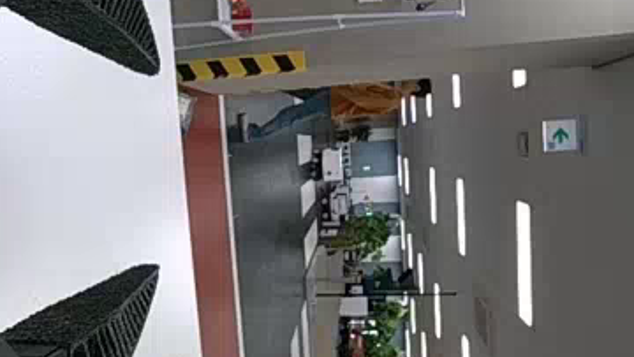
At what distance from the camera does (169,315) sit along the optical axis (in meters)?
0.500

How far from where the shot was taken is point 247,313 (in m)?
3.548

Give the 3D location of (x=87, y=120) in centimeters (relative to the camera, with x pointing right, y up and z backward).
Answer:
(-22.1, 5.6, -35.8)

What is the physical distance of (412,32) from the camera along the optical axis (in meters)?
1.942

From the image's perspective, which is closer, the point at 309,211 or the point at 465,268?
the point at 465,268

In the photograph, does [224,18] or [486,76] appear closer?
[224,18]

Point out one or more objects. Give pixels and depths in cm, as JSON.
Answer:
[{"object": "green arrow sign", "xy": [559, 136], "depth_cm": 278.6}]

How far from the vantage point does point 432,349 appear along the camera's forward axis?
28.728ft

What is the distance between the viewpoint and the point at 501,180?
4.520 metres

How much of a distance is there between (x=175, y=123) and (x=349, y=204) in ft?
29.412

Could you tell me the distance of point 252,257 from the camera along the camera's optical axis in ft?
12.406

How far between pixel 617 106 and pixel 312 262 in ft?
18.560

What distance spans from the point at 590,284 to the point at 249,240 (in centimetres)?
280.5

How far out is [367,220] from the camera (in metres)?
9.259

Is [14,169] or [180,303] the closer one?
[14,169]

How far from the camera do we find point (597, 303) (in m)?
2.776

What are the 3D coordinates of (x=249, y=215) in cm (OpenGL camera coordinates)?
(-65.9, -35.8, -371.0)

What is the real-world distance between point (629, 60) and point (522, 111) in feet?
5.100
